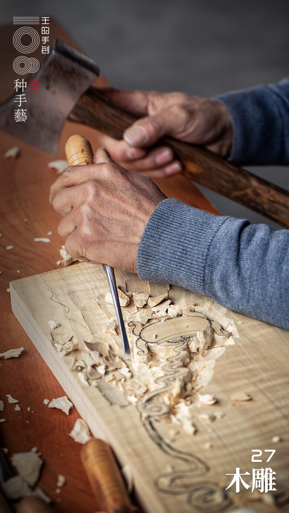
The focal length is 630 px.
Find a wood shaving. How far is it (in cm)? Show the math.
Pixel: (28, 465)
Edge pixels: (18, 452), (37, 480)
Span in the image = sqrt((37 - 18)**2 + (480 - 452)**2) = 34 px
True span ~ 2.8 cm
Depth = focal length * true span / span in the image = 630 * 2.8 / 34 = 51.9 cm
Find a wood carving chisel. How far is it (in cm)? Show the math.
Pixel: (86, 157)
Edge pixels: (74, 135), (129, 358)
Span in the image = sqrt((129 - 74)**2 + (358 - 135)**2) = 230 px
True span ~ 24.4 cm
Depth = focal length * true span / span in the image = 630 * 24.4 / 230 = 66.8 cm
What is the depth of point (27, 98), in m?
0.761
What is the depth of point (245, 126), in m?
0.889
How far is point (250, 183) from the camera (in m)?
0.823
